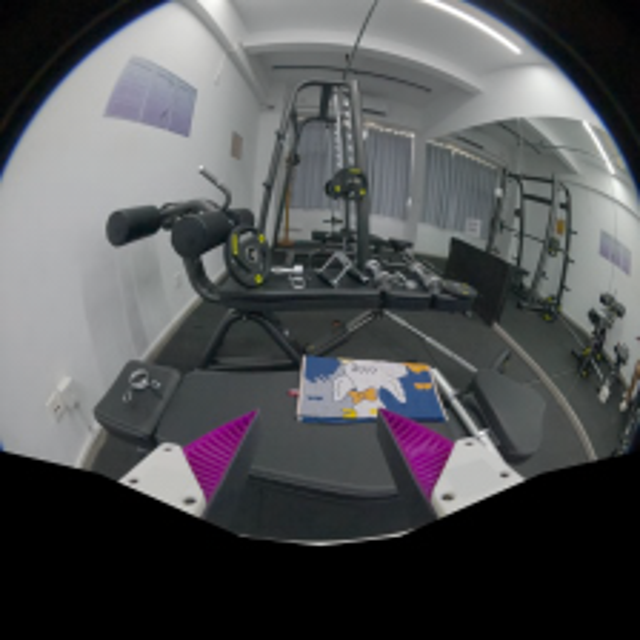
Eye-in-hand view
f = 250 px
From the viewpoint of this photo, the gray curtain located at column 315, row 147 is 391.8 cm away.
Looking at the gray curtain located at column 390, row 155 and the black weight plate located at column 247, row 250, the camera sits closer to the black weight plate.
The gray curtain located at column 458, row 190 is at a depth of 434.0 cm.
